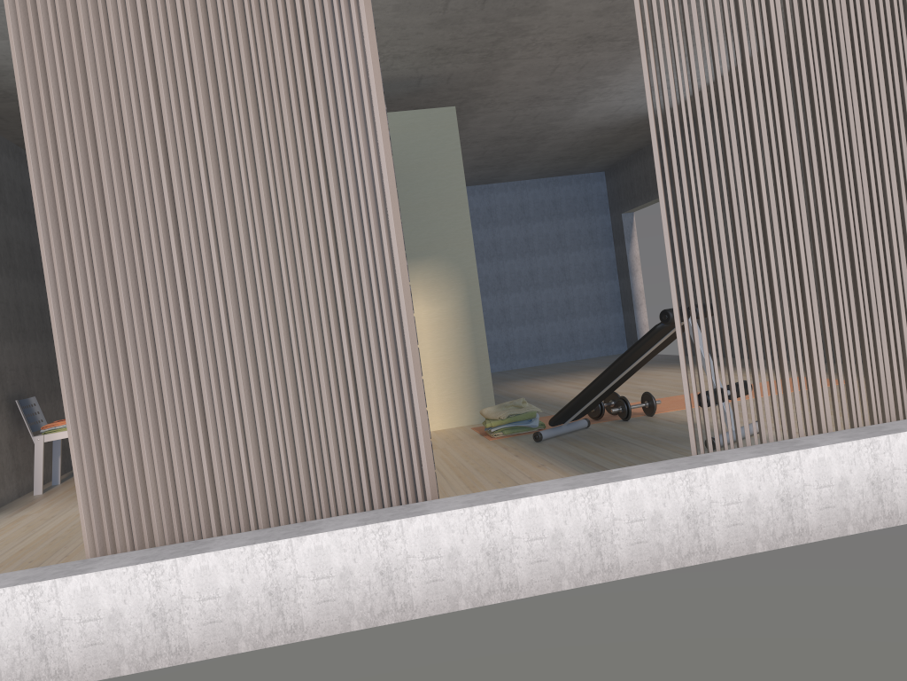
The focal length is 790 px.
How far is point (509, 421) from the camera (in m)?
5.520
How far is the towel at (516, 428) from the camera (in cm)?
559.8
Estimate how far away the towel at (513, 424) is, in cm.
557.6
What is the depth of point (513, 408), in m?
5.522
